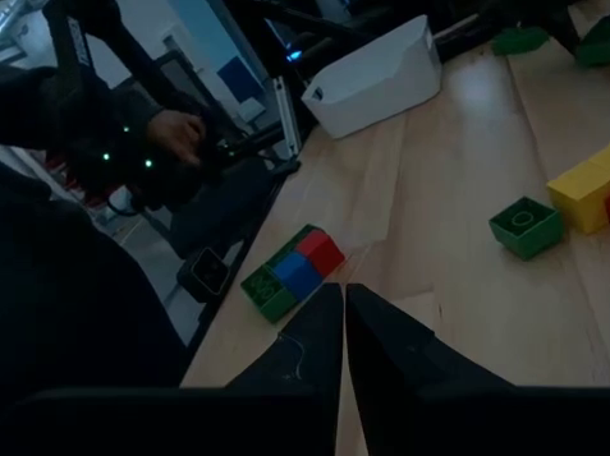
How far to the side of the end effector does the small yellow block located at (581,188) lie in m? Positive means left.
-0.162
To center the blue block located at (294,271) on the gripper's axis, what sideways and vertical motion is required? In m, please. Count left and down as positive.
[+0.021, +0.112]
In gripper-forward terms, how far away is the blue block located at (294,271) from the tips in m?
0.241
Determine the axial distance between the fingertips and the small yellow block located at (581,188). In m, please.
0.156
